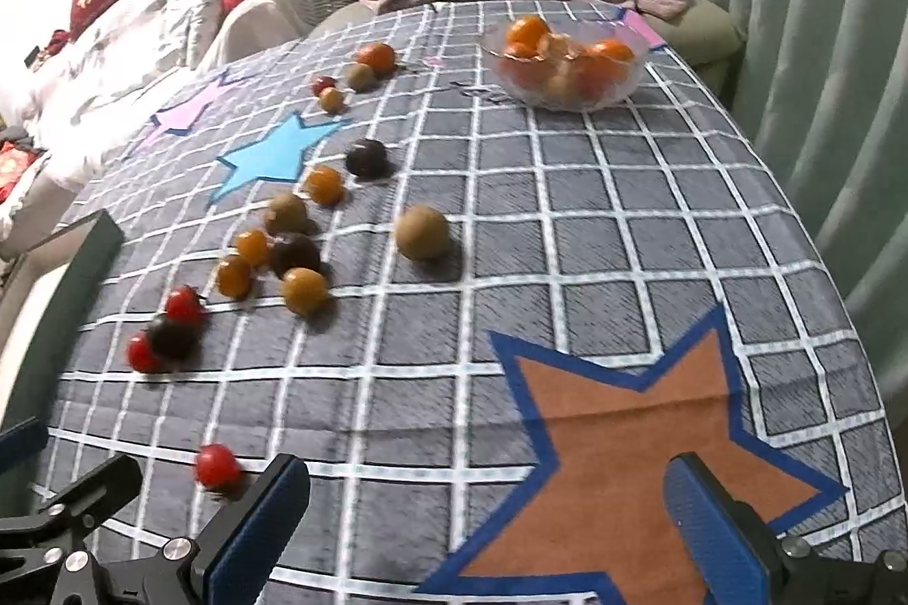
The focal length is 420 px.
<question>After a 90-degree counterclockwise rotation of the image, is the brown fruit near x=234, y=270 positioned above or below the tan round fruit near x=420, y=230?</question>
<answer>below</answer>
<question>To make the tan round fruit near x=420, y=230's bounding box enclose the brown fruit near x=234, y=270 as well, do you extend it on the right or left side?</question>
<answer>left</answer>
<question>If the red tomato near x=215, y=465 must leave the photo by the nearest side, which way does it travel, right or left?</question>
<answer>left</answer>
